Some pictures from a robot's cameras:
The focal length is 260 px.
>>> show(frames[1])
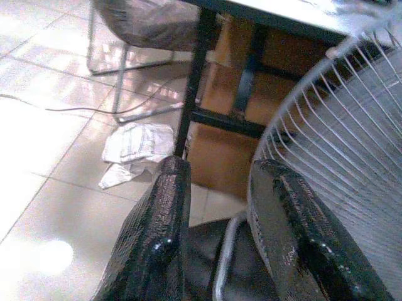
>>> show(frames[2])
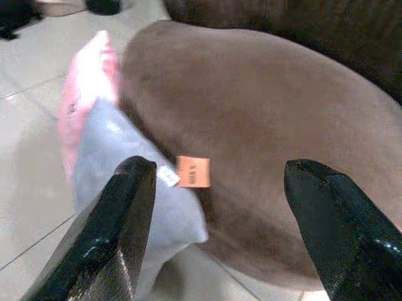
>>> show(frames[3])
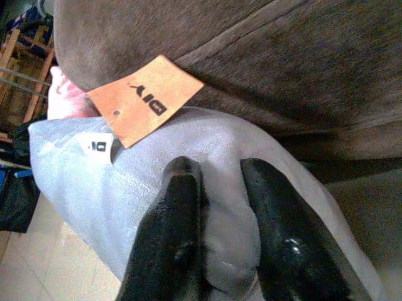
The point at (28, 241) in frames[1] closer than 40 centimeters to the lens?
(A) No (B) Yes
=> A
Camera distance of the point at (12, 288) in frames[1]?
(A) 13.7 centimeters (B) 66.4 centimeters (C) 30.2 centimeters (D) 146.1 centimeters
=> B
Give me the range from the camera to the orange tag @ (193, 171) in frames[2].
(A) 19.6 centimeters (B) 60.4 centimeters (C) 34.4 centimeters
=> C
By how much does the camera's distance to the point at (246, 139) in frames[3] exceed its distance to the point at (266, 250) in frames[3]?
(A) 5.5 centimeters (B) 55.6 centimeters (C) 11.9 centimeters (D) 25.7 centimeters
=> A
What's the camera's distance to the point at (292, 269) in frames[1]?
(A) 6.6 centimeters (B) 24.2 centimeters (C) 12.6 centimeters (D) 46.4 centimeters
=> A
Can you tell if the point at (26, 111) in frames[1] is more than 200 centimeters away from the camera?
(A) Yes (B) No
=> B
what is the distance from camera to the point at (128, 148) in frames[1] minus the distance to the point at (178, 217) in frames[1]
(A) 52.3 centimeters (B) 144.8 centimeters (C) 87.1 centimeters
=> C
